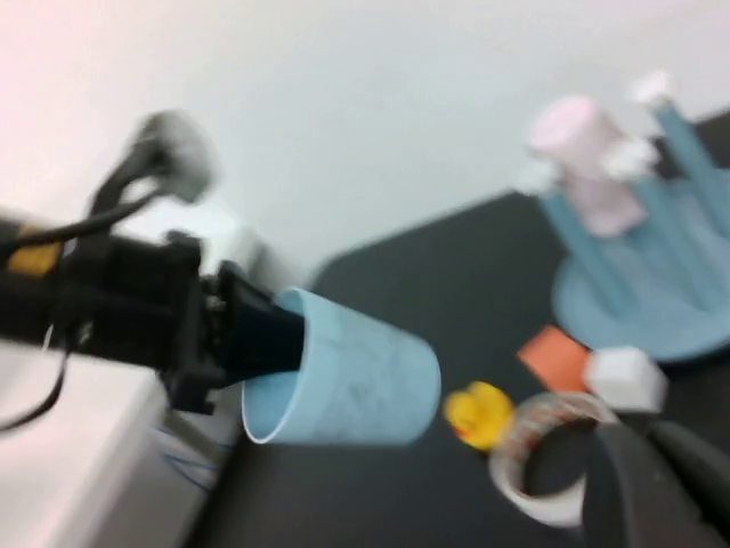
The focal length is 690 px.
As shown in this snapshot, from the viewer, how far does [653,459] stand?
0.319ft

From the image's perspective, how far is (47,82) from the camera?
86.2 centimetres

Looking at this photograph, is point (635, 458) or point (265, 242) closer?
point (635, 458)

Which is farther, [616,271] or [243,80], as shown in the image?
[243,80]

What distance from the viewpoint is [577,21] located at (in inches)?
20.65

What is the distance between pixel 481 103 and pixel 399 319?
0.207 metres

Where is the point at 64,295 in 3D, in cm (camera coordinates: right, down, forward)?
(-12.8, 0.6, 30.6)

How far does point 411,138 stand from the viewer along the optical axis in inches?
26.99

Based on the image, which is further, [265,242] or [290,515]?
[265,242]

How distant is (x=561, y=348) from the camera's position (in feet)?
1.384

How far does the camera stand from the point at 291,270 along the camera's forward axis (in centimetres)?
93.8

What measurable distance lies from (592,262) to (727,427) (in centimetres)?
11.8

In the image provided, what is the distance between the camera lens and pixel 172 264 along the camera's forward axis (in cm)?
32.9

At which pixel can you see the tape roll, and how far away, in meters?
(543, 456), 0.408 meters

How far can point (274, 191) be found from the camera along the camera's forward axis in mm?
837

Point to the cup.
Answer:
(355,383)

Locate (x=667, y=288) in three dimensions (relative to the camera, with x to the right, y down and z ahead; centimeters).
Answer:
(18.9, 0.4, 42.2)

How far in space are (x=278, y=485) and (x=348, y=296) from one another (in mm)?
206

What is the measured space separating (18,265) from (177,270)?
0.222 feet
